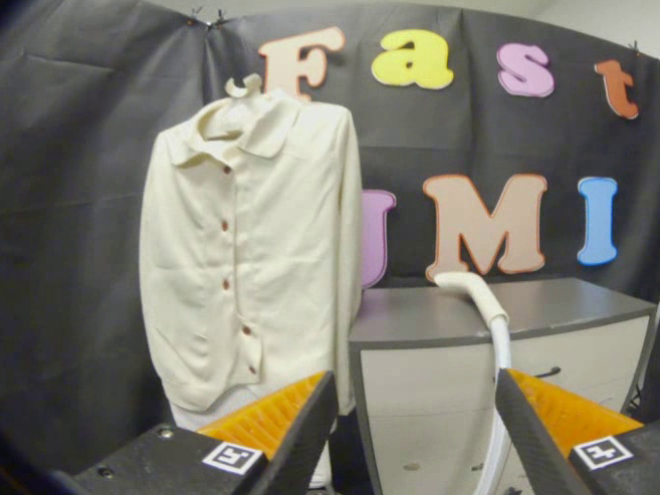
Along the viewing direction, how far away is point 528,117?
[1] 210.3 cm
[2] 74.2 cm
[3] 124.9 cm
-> 2
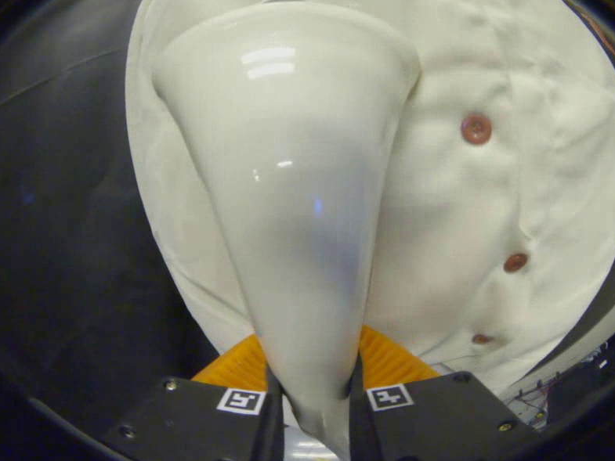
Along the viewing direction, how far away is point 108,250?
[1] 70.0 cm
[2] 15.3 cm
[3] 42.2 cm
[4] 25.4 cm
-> 4
